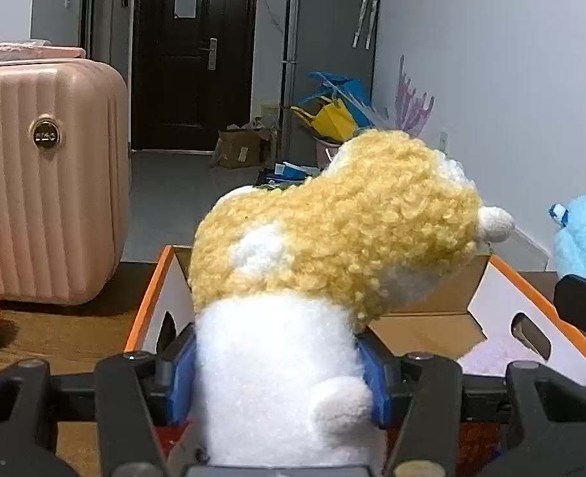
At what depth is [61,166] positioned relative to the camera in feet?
1.249

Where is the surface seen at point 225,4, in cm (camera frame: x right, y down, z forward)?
(-64.0, -223.4, 424.1)

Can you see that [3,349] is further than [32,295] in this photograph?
No

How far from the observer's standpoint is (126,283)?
1.674 feet

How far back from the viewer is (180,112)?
458.0cm

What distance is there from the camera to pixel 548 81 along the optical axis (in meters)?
1.110

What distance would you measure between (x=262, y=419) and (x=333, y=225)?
0.058 m

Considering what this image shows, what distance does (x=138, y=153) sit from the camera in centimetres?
446.6

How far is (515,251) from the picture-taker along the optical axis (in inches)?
50.32

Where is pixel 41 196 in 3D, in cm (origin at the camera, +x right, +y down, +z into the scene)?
(-22.2, -3.5, 38.8)

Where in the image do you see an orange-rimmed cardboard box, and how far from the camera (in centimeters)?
[542,320], 37.5 centimeters

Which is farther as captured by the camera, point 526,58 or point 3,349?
point 526,58

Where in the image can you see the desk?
(56, 339)

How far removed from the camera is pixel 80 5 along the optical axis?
9.431ft

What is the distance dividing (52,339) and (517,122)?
132.7 cm

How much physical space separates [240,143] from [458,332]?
12.607 feet

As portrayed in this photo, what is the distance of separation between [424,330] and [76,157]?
14.33 inches

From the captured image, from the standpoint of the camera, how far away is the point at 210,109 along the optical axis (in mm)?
4608
